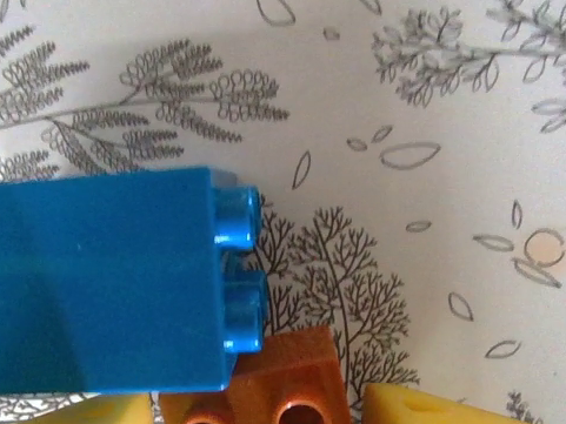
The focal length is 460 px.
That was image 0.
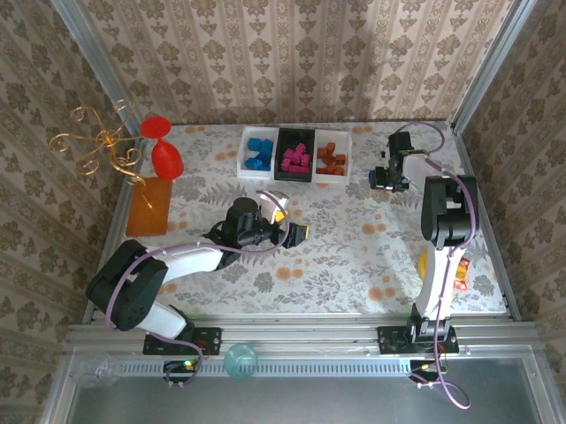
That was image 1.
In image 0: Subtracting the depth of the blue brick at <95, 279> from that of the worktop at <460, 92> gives 2.9 centimeters.
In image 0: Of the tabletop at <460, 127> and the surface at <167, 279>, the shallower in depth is the surface at <167, 279>.
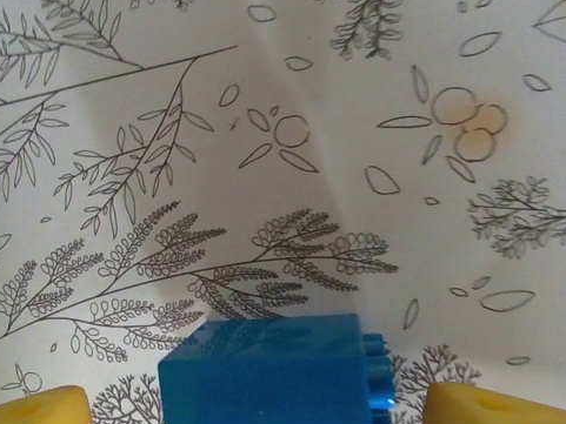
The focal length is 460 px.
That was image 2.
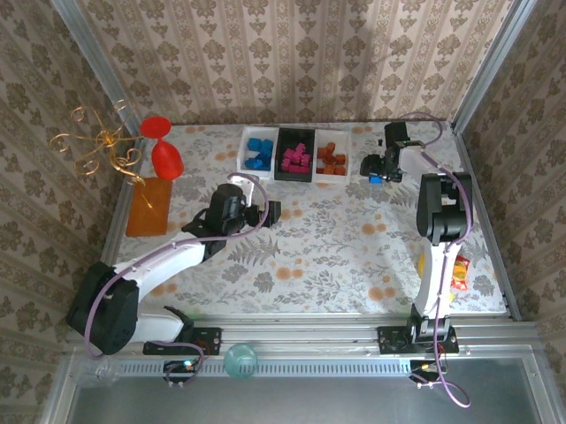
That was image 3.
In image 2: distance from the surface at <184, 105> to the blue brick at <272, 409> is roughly 7.4 centimeters
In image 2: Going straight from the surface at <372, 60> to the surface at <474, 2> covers 2.5 centimeters.
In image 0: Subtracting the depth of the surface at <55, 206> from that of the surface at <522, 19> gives 2.8 centimeters.
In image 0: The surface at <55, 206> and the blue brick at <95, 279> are 1.2 centimeters apart.
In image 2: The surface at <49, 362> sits 12.0 centimeters from the camera.
